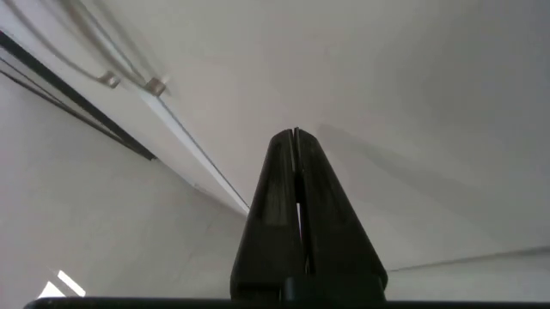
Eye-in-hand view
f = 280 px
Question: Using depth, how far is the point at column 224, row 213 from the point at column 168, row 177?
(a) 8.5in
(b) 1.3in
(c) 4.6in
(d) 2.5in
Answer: a

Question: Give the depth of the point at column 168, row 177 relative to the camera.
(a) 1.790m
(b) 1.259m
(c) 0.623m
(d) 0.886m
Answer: d

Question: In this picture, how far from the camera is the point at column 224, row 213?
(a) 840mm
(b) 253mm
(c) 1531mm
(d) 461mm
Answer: a

